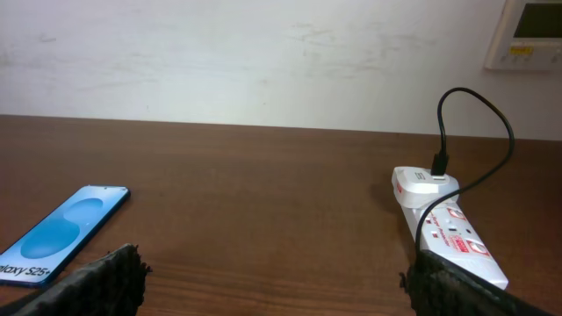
Operator: Determine if the phone is positioned left of the end effector. Return JSON.
Robot: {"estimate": true}
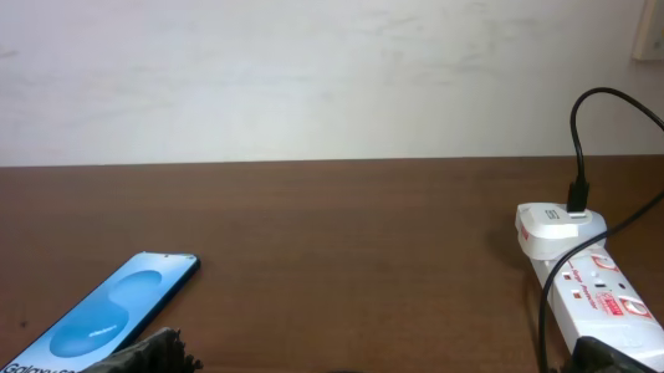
Operator: Determine if the phone is positioned left of the end effector. Return JSON.
Robot: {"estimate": true}
